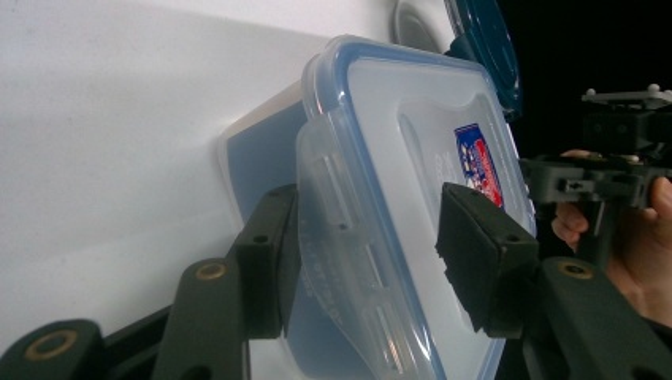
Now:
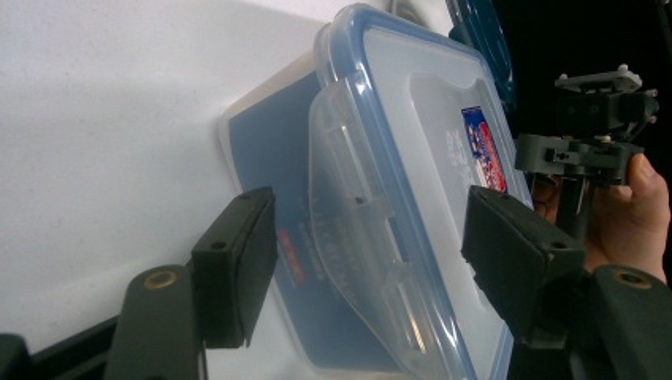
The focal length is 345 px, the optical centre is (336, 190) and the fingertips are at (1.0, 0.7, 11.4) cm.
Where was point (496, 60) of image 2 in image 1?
[500, 69]
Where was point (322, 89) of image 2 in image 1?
[308, 120]
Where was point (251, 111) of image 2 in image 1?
[247, 133]
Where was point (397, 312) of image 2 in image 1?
[376, 335]
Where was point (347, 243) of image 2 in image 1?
[332, 264]
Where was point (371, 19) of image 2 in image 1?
[358, 51]
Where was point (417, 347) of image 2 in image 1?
[395, 367]
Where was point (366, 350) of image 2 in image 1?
[351, 366]
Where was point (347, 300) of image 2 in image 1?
[333, 318]
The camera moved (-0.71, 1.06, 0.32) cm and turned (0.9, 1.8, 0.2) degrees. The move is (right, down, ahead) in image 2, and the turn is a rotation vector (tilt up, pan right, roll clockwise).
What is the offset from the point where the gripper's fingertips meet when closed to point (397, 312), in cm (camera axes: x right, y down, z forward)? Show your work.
Same point in image 1: (376, 335)
Lens distortion: small
Without the rotation = (376, 335) rotated by (-0.9, -1.8, -0.2) degrees = (366, 341)
Disparity in x = 366 - 397 = -31 px
Pixels from centre = 366 - 336 = 30 px
Depth = (focal length × move right - pixels from centre × move ahead) / disparity = (345 × (-0.71) - 30 × 0.32) / (-31) = (-244.95 - 9.6) / (-31) = -254.55 / (-31) = 8.2 cm
Right of the camera = (x - centre x) × depth / focal length = (397 - 336) × 8.2 / 345 = 1.4 cm
Down from the camera = (y - centre y) × depth / focal length = (312 - 190) × 8.2 / 345 = 2.9 cm
Offset = (right, down, depth) - fingertips = (1.4, 2.9, 8.2) - (1.0, 0.7, 11.4) = (0.4, 2.2, -3.2) cm
Would the fingertips close on that exact spot? maybe
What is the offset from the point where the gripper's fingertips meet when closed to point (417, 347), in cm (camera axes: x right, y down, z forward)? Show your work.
Same point in image 1: (395, 367)
Lens distortion: small
Without the rotation = (395, 367) rotated by (-0.9, -1.8, -0.2) degrees = (385, 373)
Disparity in x = 385 - 417 = -32 px
Pixels from centre = 385 - 336 = 49 px
Depth = (focal length × move right - pixels from centre × move ahead) / disparity = (345 × (-0.71) - 49 × 0.32) / (-32) = (-244.95 - 15.68) / (-32) = -260.63 / (-32) = 8.1 cm
Right of the camera = (x - centre x) × depth / focal length = (417 - 336) × 8.1 / 345 = 1.9 cm
Down from the camera = (y - centre y) × depth / focal length = (347 - 190) × 8.1 / 345 = 3.7 cm
Offset = (right, down, depth) - fingertips = (1.9, 3.7, 8.1) - (1.0, 0.7, 11.4) = (0.9, 3.0, -3.3) cm
Would the fingertips close on that exact spot? no
